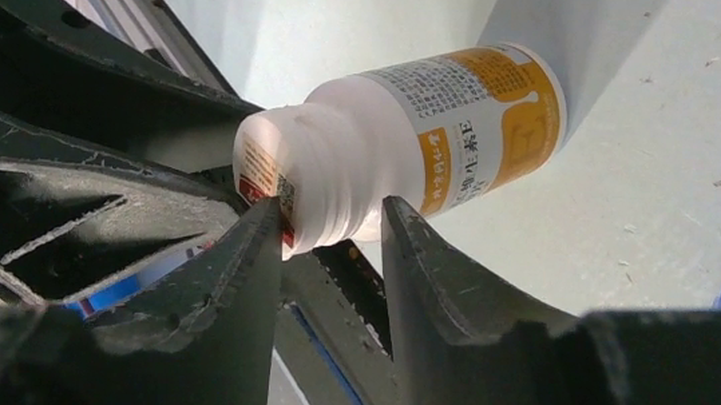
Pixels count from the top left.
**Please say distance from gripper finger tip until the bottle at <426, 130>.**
0.034 metres

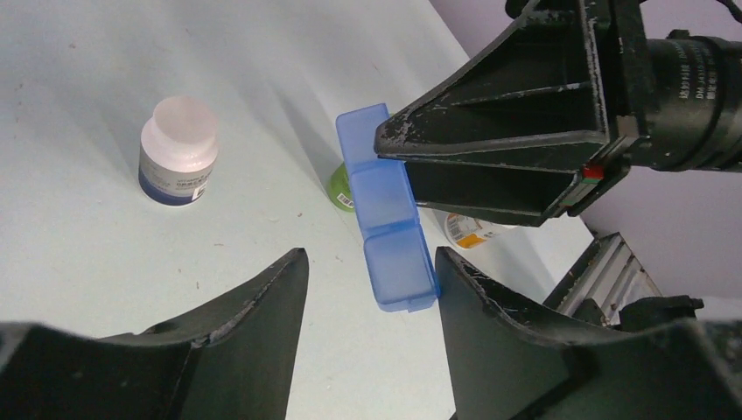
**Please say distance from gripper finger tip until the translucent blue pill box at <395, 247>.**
0.016 metres

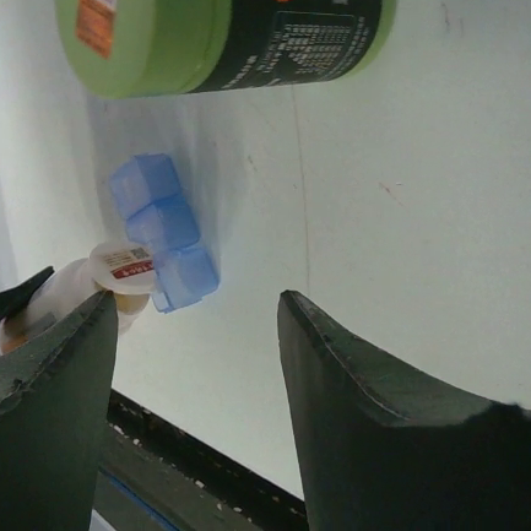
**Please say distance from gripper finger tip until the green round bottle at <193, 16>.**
0.075 metres

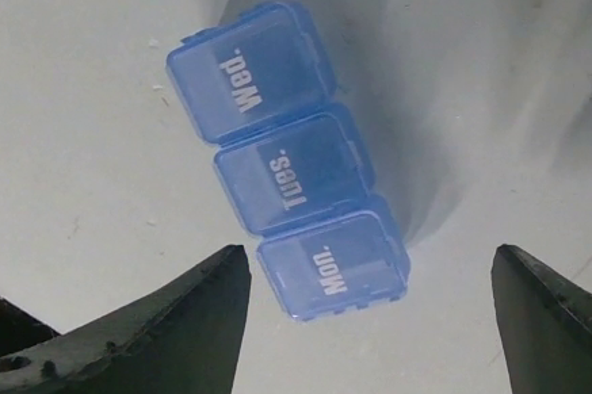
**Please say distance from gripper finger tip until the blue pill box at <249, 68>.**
0.057 metres

